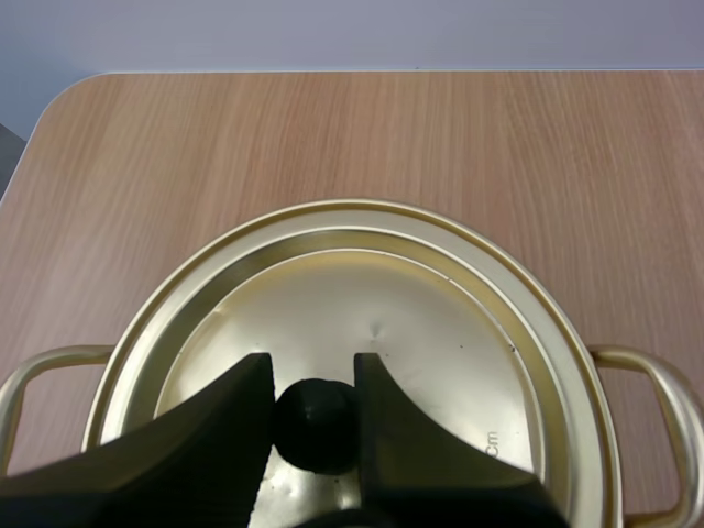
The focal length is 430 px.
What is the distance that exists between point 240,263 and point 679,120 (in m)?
0.257

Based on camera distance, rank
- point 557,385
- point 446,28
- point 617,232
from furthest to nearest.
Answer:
1. point 446,28
2. point 617,232
3. point 557,385

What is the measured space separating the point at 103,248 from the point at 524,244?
24.4 centimetres

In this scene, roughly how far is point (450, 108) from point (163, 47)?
0.197 meters

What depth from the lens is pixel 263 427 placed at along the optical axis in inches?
4.42

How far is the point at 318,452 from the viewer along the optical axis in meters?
0.111

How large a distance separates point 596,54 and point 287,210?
22.2 cm

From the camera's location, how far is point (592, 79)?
0.853 feet

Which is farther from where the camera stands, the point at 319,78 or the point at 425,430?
the point at 319,78

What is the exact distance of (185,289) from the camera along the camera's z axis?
0.155m

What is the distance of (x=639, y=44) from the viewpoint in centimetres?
24.7

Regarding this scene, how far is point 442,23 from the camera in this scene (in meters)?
0.246

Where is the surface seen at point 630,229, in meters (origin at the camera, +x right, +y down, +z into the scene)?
(0.143, -0.018, 0.224)

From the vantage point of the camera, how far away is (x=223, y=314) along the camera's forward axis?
159mm

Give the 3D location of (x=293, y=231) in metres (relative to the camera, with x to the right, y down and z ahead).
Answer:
(-0.025, -0.012, 0.158)

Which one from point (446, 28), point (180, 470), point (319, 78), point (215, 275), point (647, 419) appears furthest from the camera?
point (319, 78)

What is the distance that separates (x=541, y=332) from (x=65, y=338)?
0.811 feet

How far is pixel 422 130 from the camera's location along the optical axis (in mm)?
261

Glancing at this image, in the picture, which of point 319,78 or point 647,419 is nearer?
point 647,419

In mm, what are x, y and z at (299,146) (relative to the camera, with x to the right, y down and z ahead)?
(-37, -72, 266)

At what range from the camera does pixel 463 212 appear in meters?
0.238

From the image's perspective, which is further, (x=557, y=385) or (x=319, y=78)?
(x=319, y=78)

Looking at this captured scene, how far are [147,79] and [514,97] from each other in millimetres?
252
